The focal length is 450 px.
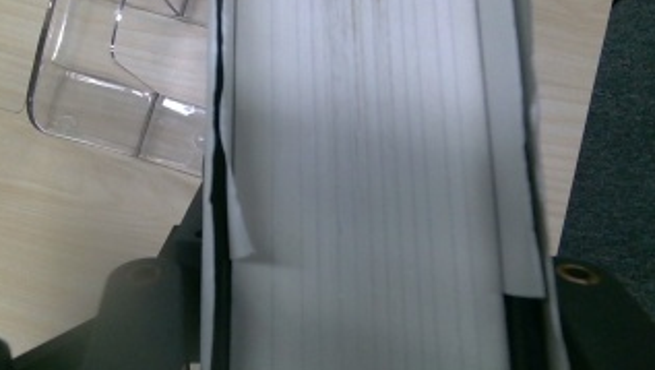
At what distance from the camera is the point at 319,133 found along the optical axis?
0.234 feet

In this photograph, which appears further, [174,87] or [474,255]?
[174,87]

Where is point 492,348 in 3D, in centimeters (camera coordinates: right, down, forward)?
(2.4, 2.4, 6.9)

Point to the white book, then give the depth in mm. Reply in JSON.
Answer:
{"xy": [370, 131], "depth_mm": 72}

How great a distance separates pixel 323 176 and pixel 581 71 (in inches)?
11.42

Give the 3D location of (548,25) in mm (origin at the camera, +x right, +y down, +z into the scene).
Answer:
(143, -104, 300)

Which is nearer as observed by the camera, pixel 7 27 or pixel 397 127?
pixel 397 127

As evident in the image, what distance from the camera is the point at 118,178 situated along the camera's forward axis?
300 millimetres

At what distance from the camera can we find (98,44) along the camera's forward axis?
300mm

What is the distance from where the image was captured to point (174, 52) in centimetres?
30.0

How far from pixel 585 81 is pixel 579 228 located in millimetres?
781

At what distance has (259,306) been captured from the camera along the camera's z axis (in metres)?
0.069

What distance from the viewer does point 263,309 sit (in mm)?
69

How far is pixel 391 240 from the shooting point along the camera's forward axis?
0.070 meters

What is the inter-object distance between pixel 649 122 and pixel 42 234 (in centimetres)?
111.3

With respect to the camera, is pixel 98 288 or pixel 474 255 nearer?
pixel 474 255

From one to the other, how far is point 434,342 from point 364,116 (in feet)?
0.117

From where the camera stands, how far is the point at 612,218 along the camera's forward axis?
3.205 ft
